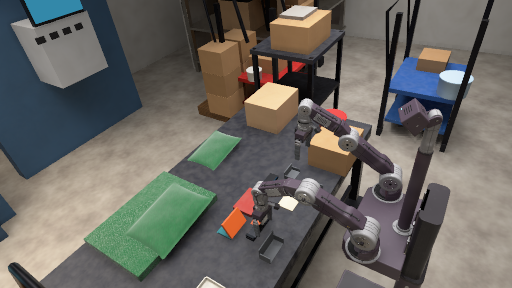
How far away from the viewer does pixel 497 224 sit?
8.838ft

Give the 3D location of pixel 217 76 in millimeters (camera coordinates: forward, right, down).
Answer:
(3775, -442, -775)

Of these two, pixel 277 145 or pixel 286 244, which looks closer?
pixel 286 244

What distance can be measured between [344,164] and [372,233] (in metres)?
0.76

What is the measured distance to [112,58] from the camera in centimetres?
412.6

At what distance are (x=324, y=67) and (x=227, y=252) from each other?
415.0 cm

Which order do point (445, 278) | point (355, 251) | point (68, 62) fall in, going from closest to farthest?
point (355, 251) < point (445, 278) < point (68, 62)

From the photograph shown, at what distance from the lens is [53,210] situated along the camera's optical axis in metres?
3.25

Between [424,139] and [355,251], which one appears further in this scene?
[355,251]

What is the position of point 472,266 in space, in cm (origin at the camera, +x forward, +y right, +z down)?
(242.9, 160.0, 90.5)

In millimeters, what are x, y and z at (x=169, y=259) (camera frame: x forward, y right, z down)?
(1711, -450, 601)

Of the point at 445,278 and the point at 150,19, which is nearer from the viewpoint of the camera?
the point at 445,278

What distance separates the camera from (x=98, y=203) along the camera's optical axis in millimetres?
3272

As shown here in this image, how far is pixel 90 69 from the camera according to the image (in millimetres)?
3478

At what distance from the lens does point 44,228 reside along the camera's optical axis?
3073 mm

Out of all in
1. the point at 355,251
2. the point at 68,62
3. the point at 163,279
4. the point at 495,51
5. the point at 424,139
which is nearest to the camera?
the point at 424,139

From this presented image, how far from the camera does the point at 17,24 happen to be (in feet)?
10.14

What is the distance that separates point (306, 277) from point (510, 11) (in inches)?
194.46

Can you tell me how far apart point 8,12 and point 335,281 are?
3.74 metres

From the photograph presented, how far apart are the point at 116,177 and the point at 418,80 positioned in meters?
3.39

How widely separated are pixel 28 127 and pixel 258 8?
10.468ft

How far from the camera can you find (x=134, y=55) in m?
5.62

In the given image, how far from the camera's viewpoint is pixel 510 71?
4648mm
